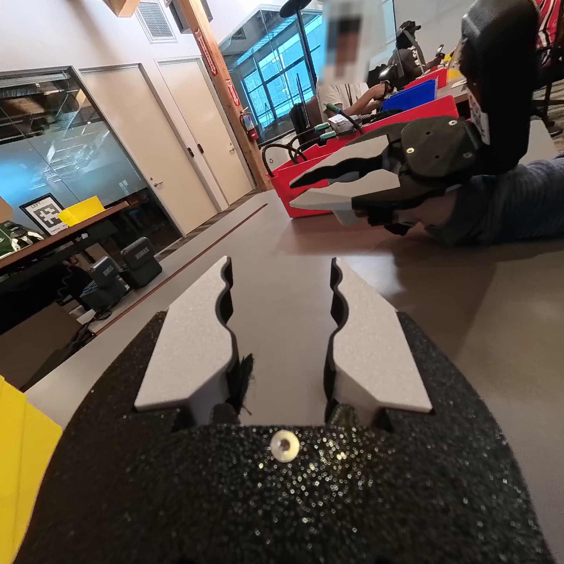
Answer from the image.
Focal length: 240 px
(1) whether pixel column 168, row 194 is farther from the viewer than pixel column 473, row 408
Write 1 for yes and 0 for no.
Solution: 1
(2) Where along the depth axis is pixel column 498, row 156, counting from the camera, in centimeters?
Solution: 18.7cm
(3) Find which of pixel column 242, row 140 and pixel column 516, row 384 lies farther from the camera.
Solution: pixel column 242, row 140
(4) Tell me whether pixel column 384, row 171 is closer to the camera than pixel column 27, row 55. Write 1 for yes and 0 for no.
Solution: 1
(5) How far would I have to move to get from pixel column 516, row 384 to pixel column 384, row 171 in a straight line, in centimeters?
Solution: 18.1cm
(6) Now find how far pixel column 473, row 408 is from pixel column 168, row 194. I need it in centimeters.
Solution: 461.5cm
